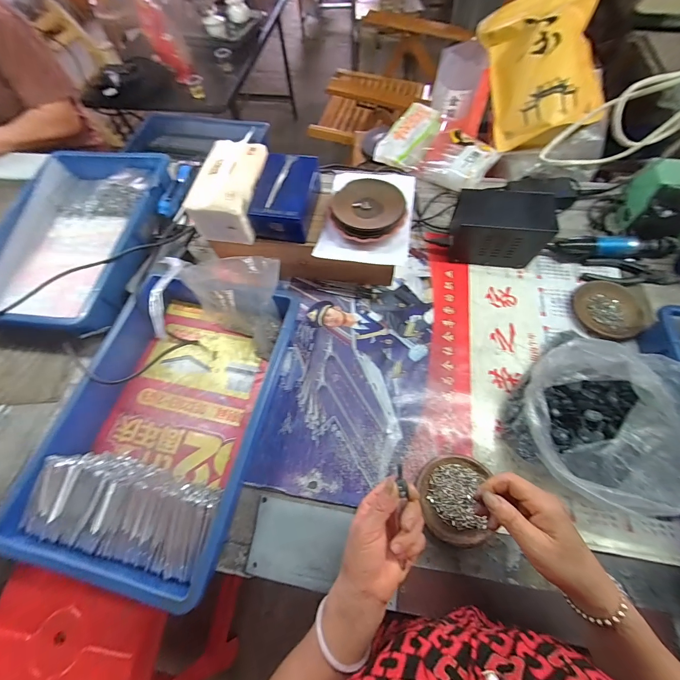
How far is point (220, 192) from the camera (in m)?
0.505
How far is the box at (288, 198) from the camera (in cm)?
55.0
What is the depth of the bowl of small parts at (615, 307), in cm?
56.6
